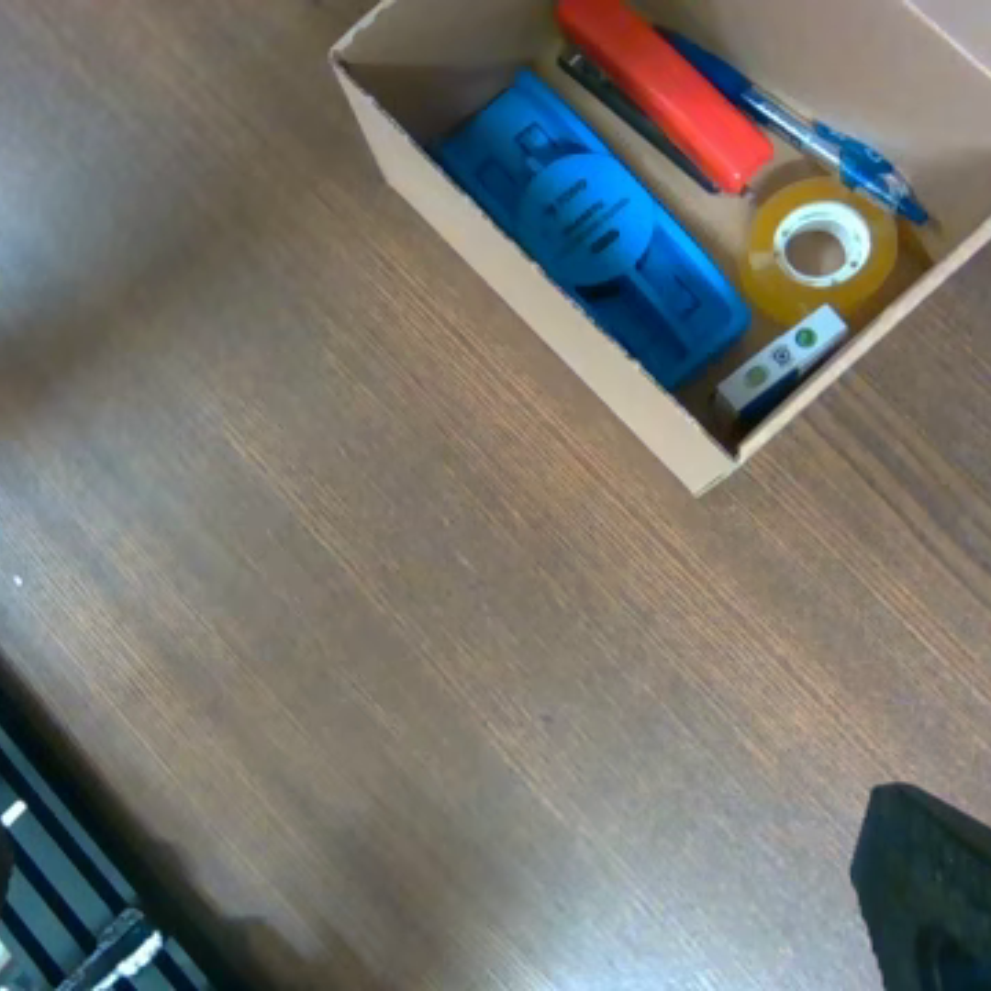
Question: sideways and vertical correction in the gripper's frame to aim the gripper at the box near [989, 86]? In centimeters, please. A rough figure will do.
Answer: right by 17, up by 7

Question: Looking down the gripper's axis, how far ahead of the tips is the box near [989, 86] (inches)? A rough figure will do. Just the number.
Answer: 9

